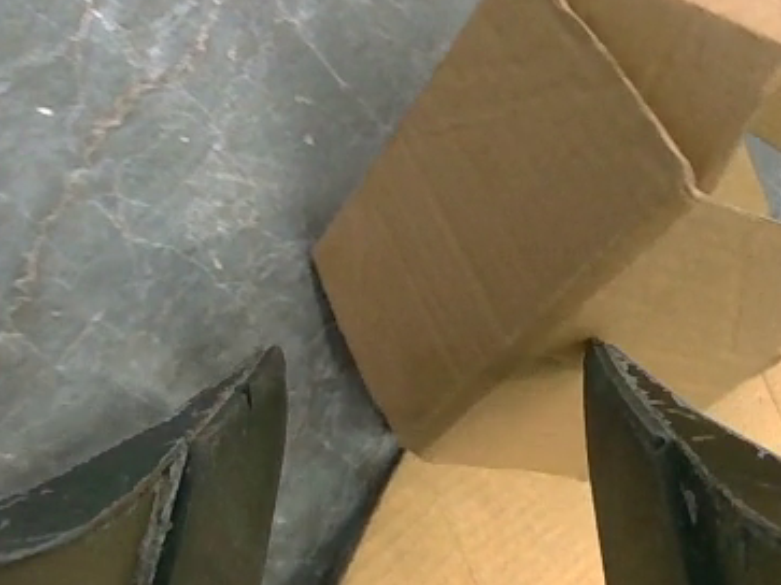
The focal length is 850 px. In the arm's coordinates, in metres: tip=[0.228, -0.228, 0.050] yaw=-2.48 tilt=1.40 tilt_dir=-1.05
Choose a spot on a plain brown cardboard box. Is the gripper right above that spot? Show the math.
Plain brown cardboard box: pixel (541, 213)
Where the gripper would land: (300, 429)
Error right in the picture ≈ 0.002 m
Error up in the picture ≈ 0.021 m
Picture right, in the arm's axes = (cos(yaw), sin(yaw)) = (cos(-2.48), sin(-2.48)) = (-0.789, -0.614)
Picture up, in the arm's axes = (-sin(yaw), cos(yaw)) = (0.614, -0.789)
Move = error right · picture right + error up · picture up = 0.002 · (-0.789, -0.614) + 0.021 · (0.614, -0.789) = (0.011, -0.018) m
Target = tip + move = (0.228, -0.228) + (0.011, -0.018) = (0.239, -0.246) m
Distance to move = √(0.011² + (-0.018)²) = 0.021 m
Lined up (within 0.02 m)? 0.021 ≥ 0.02, so no
